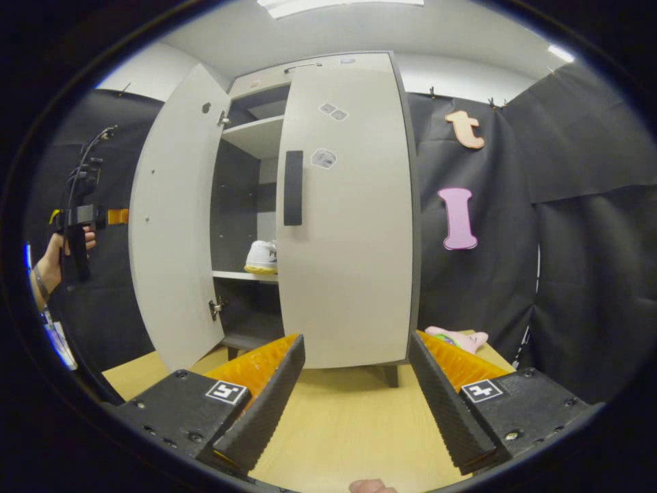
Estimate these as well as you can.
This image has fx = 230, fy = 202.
Quick one: depth of the dark handle at column 292, row 189, in metres? Roughly is fine.
Answer:
0.36
i need the depth for point column 217, row 354
Give it in metres. Roughly is fine.
Answer:
0.60
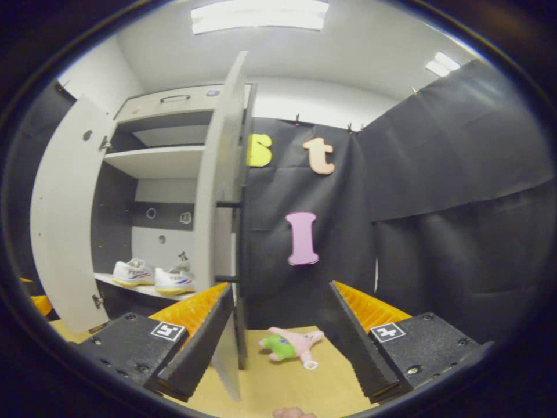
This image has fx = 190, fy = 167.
Quick one: depth of point column 183, row 247, in metres? Roughly is fine.
Answer:
0.65
i need the depth for point column 208, row 112
Give it in metres. Roughly is fine.
Answer:
0.48
